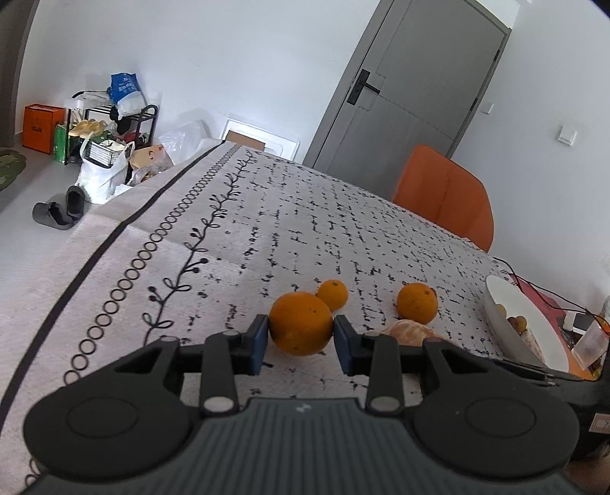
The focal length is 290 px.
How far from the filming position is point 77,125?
1.272 m

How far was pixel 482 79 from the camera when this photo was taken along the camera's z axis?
4.365 ft

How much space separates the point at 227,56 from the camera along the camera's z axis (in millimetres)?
1309

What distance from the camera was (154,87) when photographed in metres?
1.371

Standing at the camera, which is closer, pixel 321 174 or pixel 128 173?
pixel 321 174

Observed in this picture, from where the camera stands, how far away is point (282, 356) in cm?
16.8

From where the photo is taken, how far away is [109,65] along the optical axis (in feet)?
3.985

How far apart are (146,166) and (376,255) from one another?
1.506m

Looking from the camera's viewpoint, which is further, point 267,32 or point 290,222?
point 267,32

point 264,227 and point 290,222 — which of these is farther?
point 290,222

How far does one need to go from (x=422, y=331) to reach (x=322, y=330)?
0.334 feet

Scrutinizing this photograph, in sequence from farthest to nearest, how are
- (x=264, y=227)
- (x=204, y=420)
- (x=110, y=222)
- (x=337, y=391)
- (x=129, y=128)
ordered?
(x=129, y=128) > (x=264, y=227) > (x=110, y=222) > (x=337, y=391) > (x=204, y=420)

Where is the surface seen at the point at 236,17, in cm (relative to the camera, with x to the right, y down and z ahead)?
(-37.9, -135.8, 116.8)

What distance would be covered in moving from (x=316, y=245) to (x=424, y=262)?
18.0 centimetres

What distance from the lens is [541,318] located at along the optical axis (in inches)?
13.75

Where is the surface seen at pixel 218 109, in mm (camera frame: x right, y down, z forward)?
(-510, -872, 1493)

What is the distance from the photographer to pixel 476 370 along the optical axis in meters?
0.071

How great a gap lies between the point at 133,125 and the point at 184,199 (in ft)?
5.331

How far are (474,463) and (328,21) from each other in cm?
179.9

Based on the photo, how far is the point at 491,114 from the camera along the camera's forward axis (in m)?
1.301

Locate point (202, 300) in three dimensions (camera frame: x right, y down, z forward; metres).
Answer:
(-0.067, 0.031, 0.179)

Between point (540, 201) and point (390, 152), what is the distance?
3.247 feet

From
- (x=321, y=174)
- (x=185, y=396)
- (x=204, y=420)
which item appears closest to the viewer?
(x=204, y=420)
